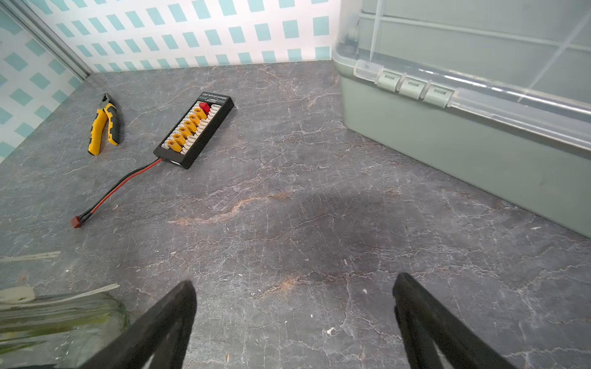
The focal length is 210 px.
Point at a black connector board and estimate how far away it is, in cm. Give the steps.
Pixel: (220, 103)
Opposite edges: (169, 161), (219, 94)
Size in pixels = sqrt((219 - 169)**2 + (161 - 94)**2) = 84 px
Physical size ~ 14.3 cm
Distance = focal length * physical size / size in pixels = 210 * 14.3 / 84 = 35.8 cm
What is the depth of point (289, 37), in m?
0.430
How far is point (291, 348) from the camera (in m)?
0.193
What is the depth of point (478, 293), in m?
0.186
